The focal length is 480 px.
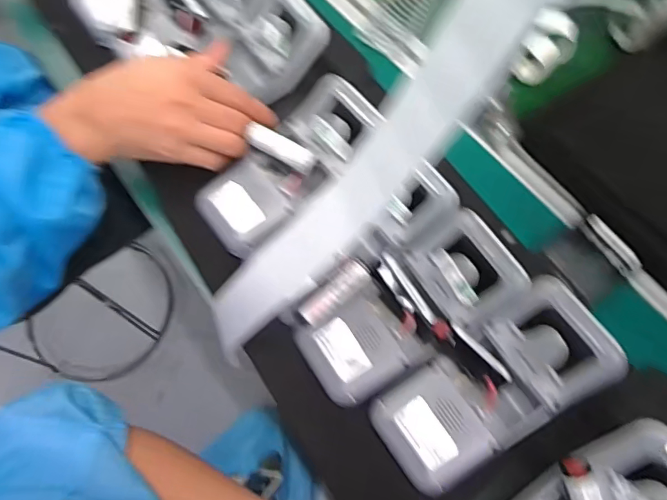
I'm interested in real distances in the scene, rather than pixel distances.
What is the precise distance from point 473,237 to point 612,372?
0.420 ft

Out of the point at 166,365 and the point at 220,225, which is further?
the point at 166,365

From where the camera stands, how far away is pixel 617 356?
0.348 meters

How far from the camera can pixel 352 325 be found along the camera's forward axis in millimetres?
373

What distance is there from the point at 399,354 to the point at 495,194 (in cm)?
20.0

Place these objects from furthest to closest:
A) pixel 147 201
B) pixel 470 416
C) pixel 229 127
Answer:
1. pixel 147 201
2. pixel 229 127
3. pixel 470 416

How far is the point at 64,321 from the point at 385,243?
101.2 cm

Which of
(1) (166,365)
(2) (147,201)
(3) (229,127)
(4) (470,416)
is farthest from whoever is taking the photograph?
(1) (166,365)

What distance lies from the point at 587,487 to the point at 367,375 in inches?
6.06

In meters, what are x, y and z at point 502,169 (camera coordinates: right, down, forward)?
(0.162, -0.077, 0.482)

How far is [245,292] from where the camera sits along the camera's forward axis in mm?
365

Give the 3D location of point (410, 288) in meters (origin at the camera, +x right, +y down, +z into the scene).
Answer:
(0.058, 0.030, 0.374)

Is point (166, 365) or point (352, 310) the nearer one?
point (352, 310)

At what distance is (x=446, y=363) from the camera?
0.371 meters

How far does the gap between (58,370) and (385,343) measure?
103.4 centimetres

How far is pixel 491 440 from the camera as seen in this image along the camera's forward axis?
35.3cm

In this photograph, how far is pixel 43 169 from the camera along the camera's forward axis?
0.355 metres

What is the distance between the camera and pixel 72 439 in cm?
30.2

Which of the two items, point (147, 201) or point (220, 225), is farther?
point (147, 201)

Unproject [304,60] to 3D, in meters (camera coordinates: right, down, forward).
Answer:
(-0.028, -0.181, 0.461)

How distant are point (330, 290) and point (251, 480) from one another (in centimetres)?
22.9

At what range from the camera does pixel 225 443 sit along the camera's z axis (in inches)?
19.91

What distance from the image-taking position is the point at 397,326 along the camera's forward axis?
1.257 ft
